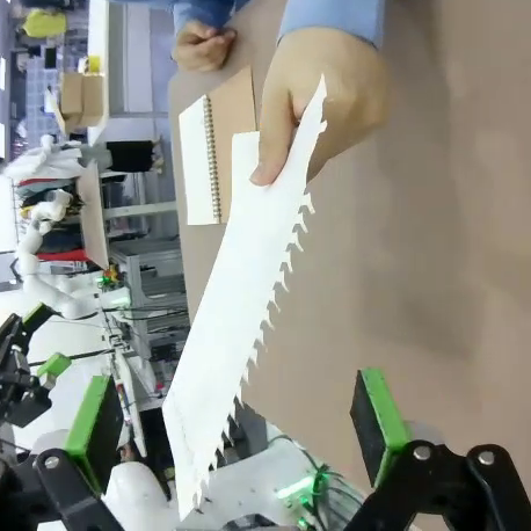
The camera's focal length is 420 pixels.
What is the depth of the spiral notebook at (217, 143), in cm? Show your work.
Actual span: about 20.5 cm
Endpoints: (215, 90), (222, 222)
Span in the image = sqrt((222 - 215)^2 + (222 - 90)^2) = 132 px
Distance from the camera = focal length * actual span / span in the image = 420 * 20.5 / 132 = 65.2 cm
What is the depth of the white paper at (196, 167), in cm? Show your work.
Actual span: about 20.8 cm
Endpoints: (191, 104), (202, 223)
Span in the image = sqrt((202 - 191)^2 + (223 - 104)^2) = 120 px
Distance from the camera = focal length * actual span / span in the image = 420 * 20.8 / 120 = 72.8 cm
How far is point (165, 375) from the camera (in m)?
2.88
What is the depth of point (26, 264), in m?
2.12
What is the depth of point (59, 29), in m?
4.39
